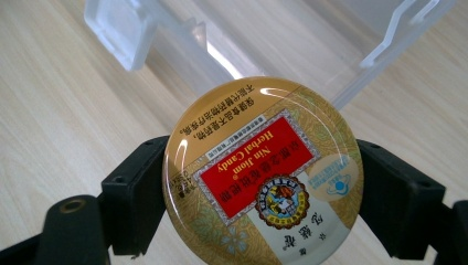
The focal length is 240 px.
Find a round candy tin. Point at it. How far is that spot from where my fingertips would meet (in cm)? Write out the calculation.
Where the fingertips would meet: pixel (252, 146), depth: about 11.2 cm
Round candy tin: pixel (264, 179), depth: about 7.1 cm
Ahead = object depth - fingertip depth = 7.1 - 11.2 = -4.1 cm
Right of the fingertips: about 0.0 cm
Down from the fingertips: about 0.7 cm
Distance = sqrt(ahead^2 + right^2 + down^2) = sqrt((-4.1)^2 + 0.0^2 + 0.7^2) = 4.2 cm
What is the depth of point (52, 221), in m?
0.055
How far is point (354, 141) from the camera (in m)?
0.073
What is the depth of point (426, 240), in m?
0.064
